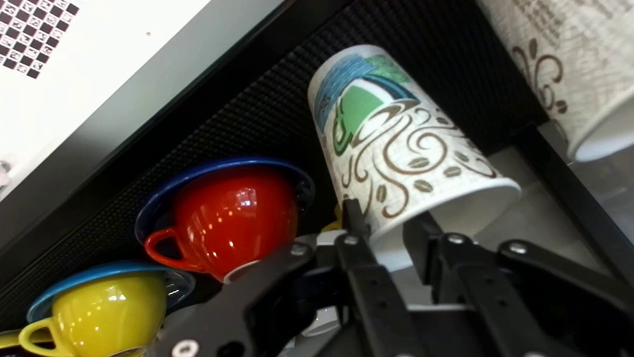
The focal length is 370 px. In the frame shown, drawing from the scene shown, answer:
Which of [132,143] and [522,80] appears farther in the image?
[522,80]

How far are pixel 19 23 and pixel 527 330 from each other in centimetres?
93.5

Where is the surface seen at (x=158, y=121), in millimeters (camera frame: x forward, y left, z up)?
(208, 89, 32)

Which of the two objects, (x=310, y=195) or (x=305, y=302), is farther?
(x=310, y=195)

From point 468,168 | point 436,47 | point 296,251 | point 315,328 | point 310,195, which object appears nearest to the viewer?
point 296,251

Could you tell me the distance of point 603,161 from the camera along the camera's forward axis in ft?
1.250

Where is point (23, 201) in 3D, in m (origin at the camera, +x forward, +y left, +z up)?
(0.253, 0.201, -0.016)

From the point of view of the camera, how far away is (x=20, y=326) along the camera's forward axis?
13.43 inches

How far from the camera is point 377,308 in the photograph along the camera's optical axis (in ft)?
0.285

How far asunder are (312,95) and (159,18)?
0.744 metres

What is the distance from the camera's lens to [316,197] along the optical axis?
1.211 ft

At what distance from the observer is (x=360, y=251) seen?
121 mm

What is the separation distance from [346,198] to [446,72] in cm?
15.6

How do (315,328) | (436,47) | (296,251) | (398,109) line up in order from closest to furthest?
(296,251) → (398,109) → (436,47) → (315,328)

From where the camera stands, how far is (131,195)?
249 millimetres

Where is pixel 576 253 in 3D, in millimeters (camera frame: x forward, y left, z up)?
(376, -265, -77)

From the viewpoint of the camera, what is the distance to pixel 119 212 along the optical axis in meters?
0.259

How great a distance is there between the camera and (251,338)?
86 mm

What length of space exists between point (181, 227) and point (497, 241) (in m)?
0.339

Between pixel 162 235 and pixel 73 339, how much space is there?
0.131 m

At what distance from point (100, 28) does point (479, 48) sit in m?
0.800

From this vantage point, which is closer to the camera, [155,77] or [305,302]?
[305,302]

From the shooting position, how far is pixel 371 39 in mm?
218
